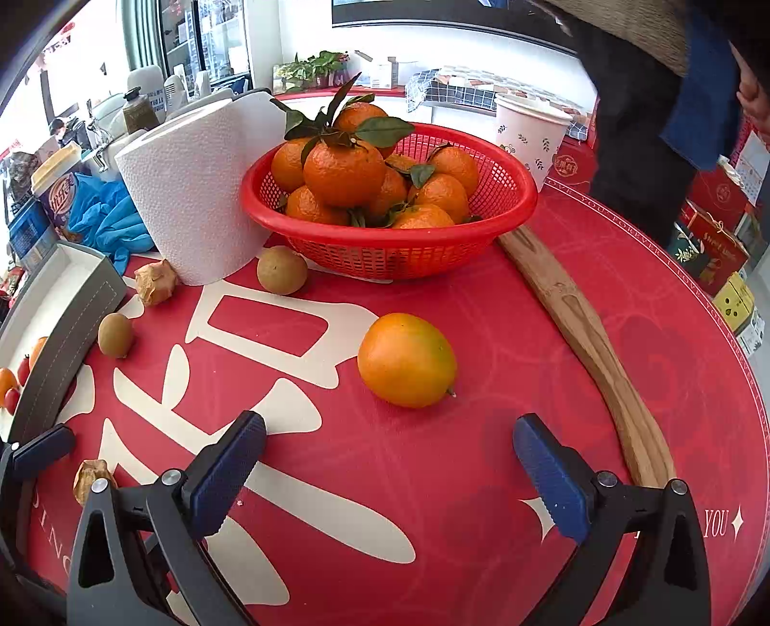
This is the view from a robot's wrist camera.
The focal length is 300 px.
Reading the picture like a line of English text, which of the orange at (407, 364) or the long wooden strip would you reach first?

The orange.

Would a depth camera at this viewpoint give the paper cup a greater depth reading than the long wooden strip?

Yes.

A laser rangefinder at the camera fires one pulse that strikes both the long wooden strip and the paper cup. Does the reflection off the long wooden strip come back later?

No.

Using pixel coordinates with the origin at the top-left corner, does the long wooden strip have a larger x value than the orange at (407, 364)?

Yes.

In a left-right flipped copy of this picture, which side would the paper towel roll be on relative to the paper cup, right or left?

Right.

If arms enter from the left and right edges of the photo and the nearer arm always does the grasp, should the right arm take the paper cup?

Yes.

